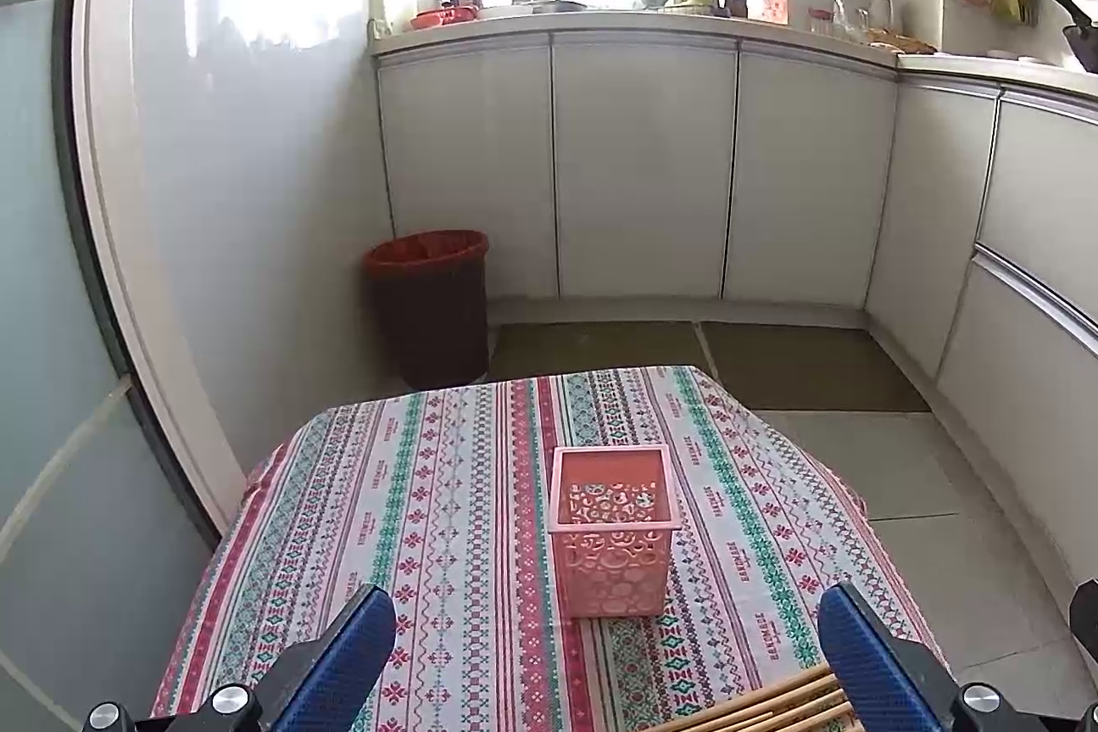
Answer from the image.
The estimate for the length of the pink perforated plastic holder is 0.123 m.
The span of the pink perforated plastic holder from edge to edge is 0.074 m.
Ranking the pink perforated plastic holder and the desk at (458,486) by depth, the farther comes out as the desk.
